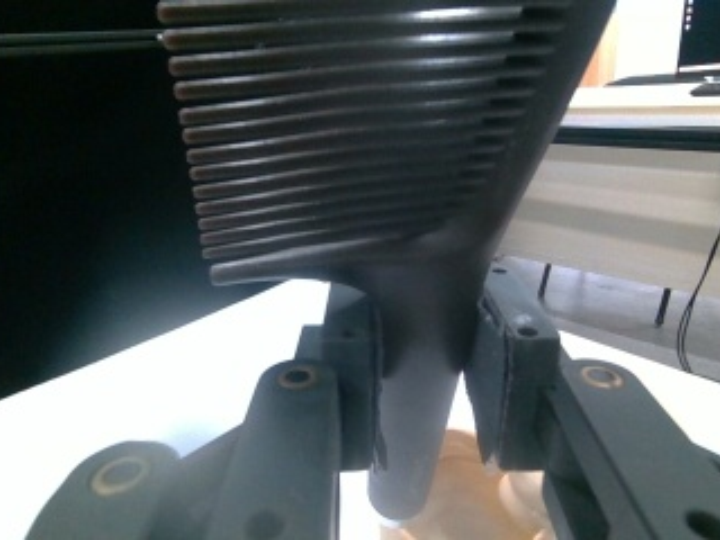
Seen from the camera, the spot at pixel (x=534, y=487) lies at a depth of 178 mm.
The camera sees the spot at pixel (x=239, y=316) at a depth of 551 mm.
The depth of the spot at pixel (x=705, y=262) is 1238 mm.
A string stretched from the spot at pixel (x=568, y=212) to the spot at pixel (x=705, y=262) would measure 390 mm.
Along the optical axis, the spot at pixel (x=554, y=196) lies beyond the spot at pixel (x=154, y=363) by 1020 mm.
The nearer to the camera, of the spot at pixel (x=568, y=212) and the spot at pixel (x=498, y=165), is the spot at pixel (x=498, y=165).
